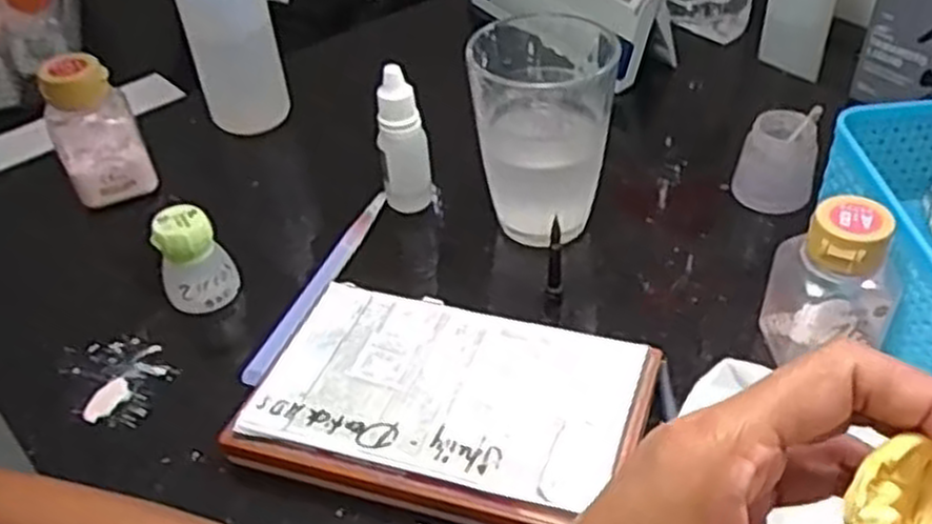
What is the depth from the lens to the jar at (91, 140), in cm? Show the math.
Opposite edges: (63, 54), (121, 202)
Actual size parallel to the image plane ≈ 8.5 cm
Apparent size = sqrt((121 - 63)^2 + (202 - 54)^2) = 159 px
Focal length ≈ 840 px
Depth = focal length * actual size / apparent size = 840 * 8.5 / 159 = 44.9 cm
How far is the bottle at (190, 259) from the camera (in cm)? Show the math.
Opposite edges: (174, 204), (211, 313)
Actual size parallel to the image plane ≈ 5.4 cm
Apparent size = sqrt((211 - 174)^2 + (313 - 204)^2) = 115 px
Depth = focal length * actual size / apparent size = 840 * 5.4 / 115 = 39.4 cm
